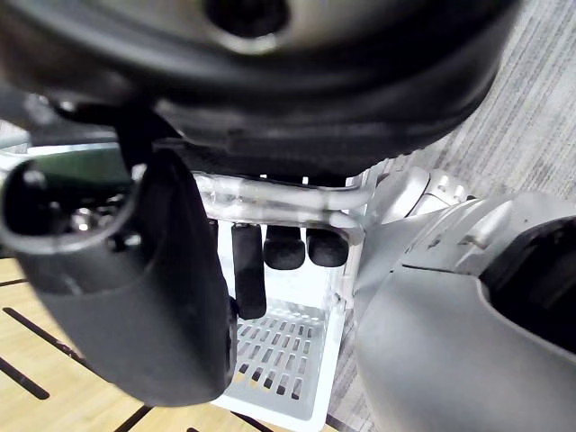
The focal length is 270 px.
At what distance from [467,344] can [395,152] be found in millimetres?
69

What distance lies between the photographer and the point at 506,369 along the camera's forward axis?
7.5 cm

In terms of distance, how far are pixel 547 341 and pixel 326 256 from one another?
0.221 feet

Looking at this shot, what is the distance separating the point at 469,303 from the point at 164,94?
11.2 centimetres

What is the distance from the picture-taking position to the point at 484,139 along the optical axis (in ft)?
1.833

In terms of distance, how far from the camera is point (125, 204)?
0.046 meters

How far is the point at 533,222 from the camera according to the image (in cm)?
10.8

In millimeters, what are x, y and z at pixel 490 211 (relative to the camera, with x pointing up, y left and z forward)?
(4, -93, 129)

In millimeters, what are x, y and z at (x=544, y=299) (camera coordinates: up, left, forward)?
(-24, -77, 82)

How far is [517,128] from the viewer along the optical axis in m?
0.541

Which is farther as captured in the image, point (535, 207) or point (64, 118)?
point (535, 207)

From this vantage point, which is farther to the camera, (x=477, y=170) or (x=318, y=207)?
(x=477, y=170)

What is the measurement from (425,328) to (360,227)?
48 mm

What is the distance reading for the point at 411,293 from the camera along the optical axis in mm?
123

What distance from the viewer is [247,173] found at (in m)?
0.076

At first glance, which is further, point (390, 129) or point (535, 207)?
point (535, 207)

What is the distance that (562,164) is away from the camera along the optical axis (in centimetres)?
52.8
